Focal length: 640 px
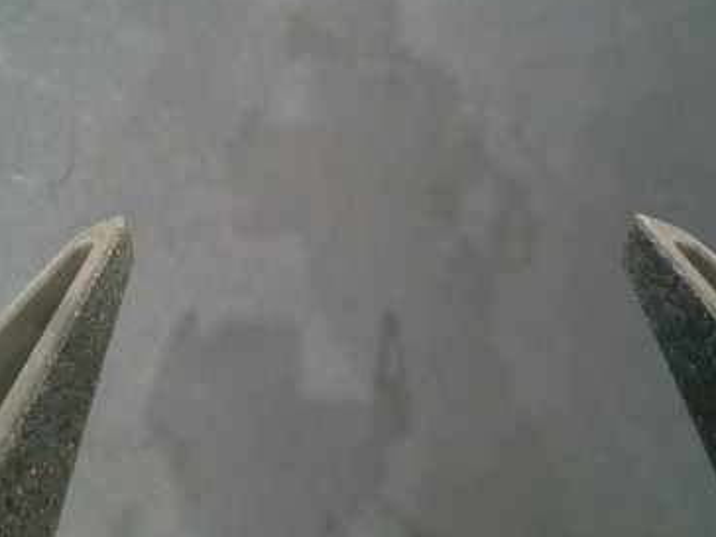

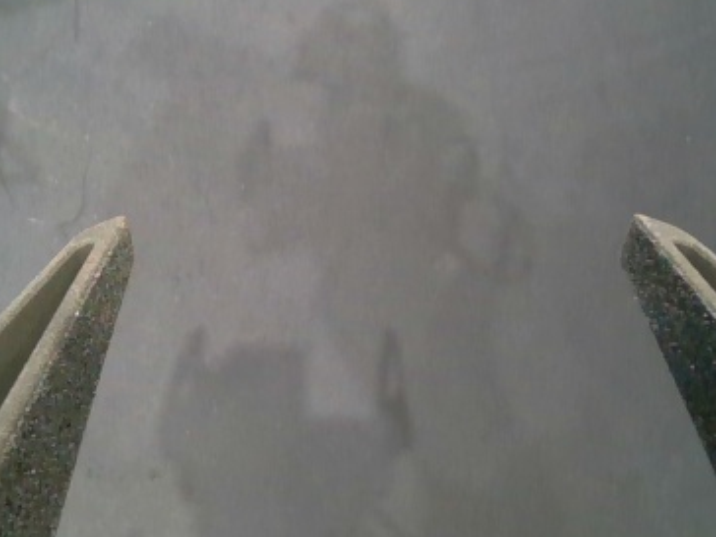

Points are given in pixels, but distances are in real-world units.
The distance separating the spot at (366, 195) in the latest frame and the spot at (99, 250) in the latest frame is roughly 26 centimeters.
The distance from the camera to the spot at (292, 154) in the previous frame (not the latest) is 34 centimeters.
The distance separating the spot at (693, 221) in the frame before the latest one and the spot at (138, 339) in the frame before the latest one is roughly 32 centimeters.
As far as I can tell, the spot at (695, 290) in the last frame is 10 centimeters from the camera.
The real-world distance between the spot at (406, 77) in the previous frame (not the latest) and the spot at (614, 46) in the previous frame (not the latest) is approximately 13 centimeters.
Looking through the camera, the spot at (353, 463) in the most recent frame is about 35 centimeters away.
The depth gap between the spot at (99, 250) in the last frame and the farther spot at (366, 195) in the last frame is 25 centimeters.
